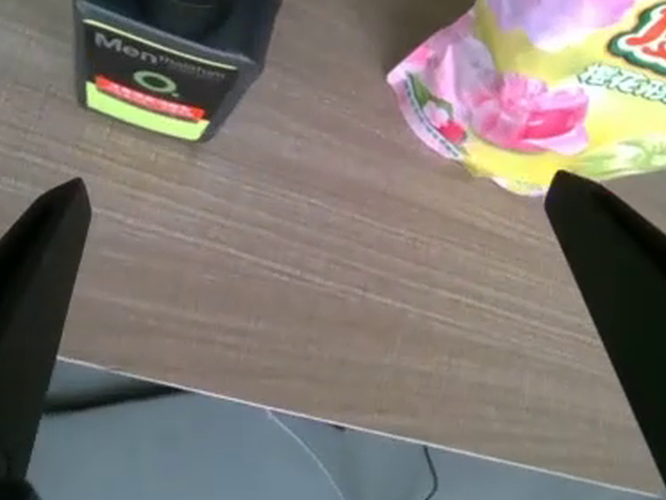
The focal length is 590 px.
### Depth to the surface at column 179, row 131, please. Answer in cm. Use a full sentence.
The surface at column 179, row 131 has a depth from the camera of 27.4 cm.

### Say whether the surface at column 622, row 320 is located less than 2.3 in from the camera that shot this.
nope

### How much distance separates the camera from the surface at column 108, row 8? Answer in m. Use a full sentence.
The camera sees the surface at column 108, row 8 at a depth of 0.187 m.

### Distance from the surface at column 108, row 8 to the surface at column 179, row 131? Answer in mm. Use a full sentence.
The actual distance between the surface at column 179, row 131 and the surface at column 108, row 8 is close to 91 mm.

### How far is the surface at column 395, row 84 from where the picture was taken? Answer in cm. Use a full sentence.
The distance from the camera to the surface at column 395, row 84 is 33.1 cm.

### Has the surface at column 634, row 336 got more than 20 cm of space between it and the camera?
nope

